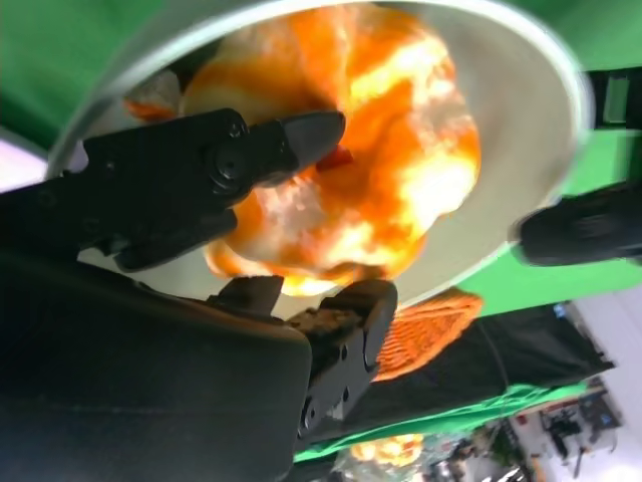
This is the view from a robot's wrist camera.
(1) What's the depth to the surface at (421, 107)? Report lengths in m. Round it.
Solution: 0.12 m
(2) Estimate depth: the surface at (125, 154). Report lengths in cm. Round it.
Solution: 7 cm
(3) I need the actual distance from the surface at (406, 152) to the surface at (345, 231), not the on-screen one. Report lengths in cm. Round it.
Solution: 3 cm
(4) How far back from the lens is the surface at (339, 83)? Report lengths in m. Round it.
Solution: 0.11 m
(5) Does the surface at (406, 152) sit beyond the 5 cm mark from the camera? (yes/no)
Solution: Yes
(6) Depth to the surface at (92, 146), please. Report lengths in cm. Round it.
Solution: 7 cm
